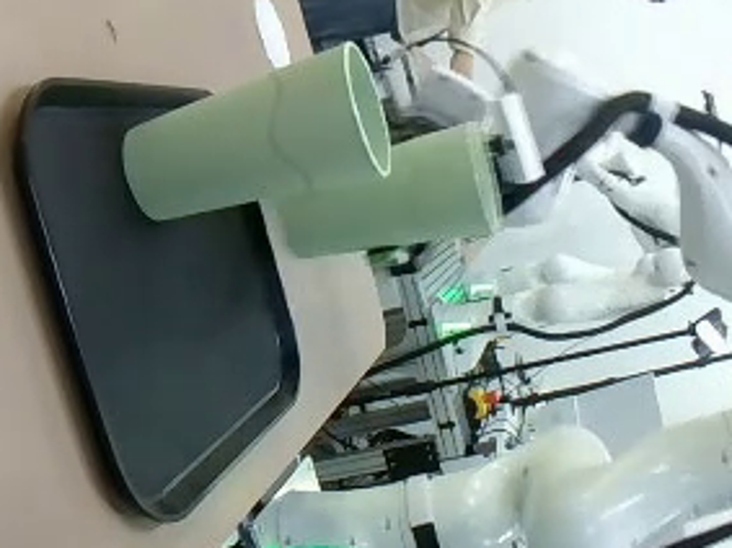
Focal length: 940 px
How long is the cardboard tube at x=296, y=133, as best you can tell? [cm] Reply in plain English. At full length, the cardboard tube at x=296, y=133 measures close to 16.2cm.
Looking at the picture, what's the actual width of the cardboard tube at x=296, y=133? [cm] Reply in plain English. The span of the cardboard tube at x=296, y=133 from edge to edge is 7.0cm.
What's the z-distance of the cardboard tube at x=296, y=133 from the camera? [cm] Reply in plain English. The cardboard tube at x=296, y=133 has a depth from the camera of 52.2cm.
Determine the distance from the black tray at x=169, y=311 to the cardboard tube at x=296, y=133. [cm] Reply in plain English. Taking depth into account, the black tray at x=169, y=311 and the cardboard tube at x=296, y=133 are 15.4cm apart.
